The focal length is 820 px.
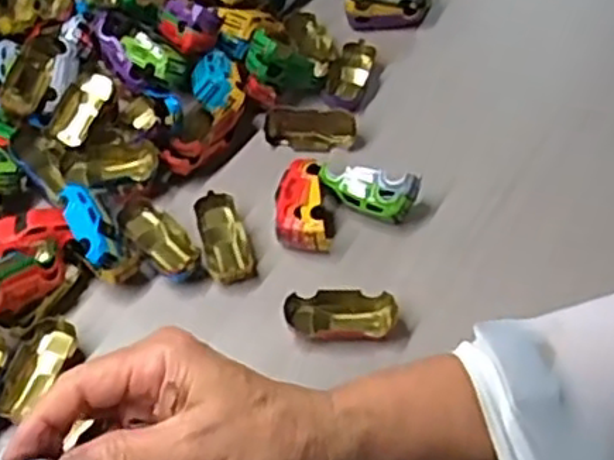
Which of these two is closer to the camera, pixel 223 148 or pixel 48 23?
pixel 223 148

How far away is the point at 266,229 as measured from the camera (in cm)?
54.7

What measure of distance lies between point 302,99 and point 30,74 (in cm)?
20.6

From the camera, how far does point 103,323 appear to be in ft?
1.65

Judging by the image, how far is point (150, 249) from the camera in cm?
52.7

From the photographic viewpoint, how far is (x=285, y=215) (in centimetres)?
51.5

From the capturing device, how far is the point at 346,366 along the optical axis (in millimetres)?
475

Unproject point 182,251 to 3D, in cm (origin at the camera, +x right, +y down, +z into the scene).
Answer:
(-8.0, 1.4, 52.4)

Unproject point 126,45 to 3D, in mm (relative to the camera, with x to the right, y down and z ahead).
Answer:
(-135, -138, 605)

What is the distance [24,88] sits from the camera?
59.9 centimetres

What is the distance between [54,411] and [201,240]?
203 mm

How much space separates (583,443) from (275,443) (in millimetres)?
141

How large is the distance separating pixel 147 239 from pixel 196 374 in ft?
0.63

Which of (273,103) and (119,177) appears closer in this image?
(119,177)

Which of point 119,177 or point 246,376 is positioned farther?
point 119,177

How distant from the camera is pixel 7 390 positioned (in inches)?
18.02

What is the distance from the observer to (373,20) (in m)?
0.66

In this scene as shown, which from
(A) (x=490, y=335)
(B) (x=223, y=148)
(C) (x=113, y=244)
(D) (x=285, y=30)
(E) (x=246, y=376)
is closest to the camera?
(E) (x=246, y=376)

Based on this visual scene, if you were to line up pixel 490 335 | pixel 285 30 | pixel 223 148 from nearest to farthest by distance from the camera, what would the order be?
pixel 490 335, pixel 223 148, pixel 285 30

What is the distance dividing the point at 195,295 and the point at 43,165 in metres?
0.16

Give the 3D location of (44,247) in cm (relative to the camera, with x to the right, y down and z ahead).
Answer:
(-16.6, 1.1, 50.9)

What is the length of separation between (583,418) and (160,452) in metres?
0.19

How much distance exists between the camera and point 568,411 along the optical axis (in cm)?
37.3
